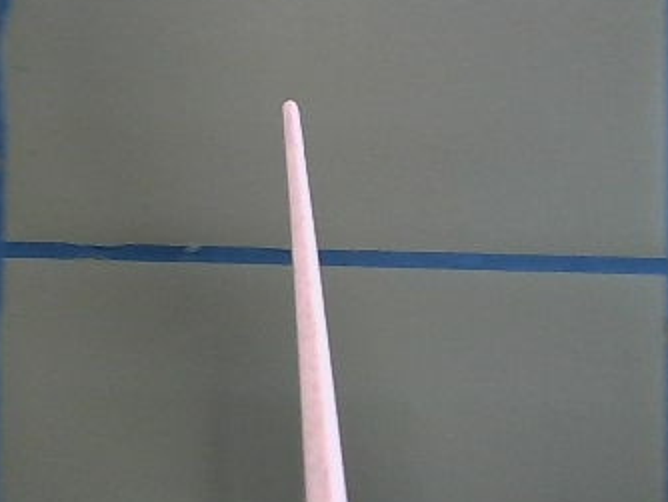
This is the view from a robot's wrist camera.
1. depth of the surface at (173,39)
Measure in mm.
It's roughly 534 millimeters from the lens.
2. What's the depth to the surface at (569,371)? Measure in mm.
Roughly 565 millimeters.
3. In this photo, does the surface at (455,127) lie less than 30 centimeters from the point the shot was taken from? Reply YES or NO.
NO
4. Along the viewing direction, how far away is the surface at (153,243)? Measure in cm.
53.9 centimeters, roughly.
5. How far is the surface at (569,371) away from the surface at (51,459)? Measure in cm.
Straight line: 30.8 centimeters.
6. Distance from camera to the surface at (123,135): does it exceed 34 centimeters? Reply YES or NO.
YES
